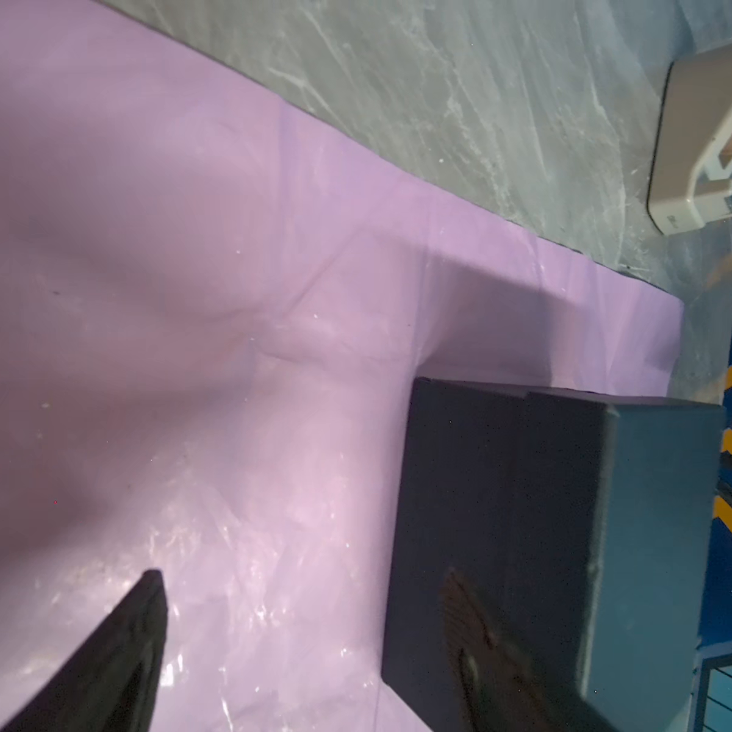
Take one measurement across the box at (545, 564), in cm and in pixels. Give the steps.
Actual size ≈ 14.0 cm
Endpoints: (393, 548), (703, 581)
Apparent size = √((703 - 393)² + (581 - 548)²) = 312 px
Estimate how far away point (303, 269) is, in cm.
14.2
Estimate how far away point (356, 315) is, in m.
0.16
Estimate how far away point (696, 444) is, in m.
0.17
